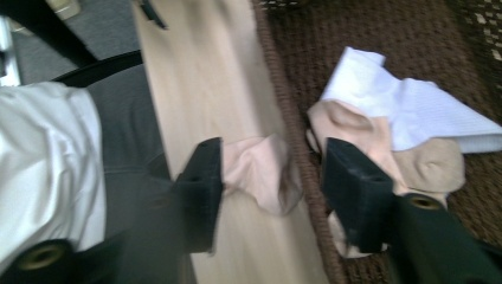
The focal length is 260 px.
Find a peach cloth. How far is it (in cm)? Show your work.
Location: (261, 170)
Edge pixels: (256, 137), (265, 210)
Span in the image = √((265 − 256)² + (210 − 137)²) = 74 px
True span ≈ 9.1 cm
Depth = focal length × true span ÷ span in the image = 260 × 9.1 ÷ 74 = 32.0 cm
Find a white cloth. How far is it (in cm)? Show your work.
Location: (425, 114)
Edge pixels: (332, 73), (480, 152)
Span in the image = √((480 − 332)² + (152 − 73)²) = 168 px
True span ≈ 18.3 cm
Depth = focal length × true span ÷ span in the image = 260 × 18.3 ÷ 168 = 28.3 cm
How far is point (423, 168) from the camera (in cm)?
26.9
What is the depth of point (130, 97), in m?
0.439
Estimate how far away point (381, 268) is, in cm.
28.5
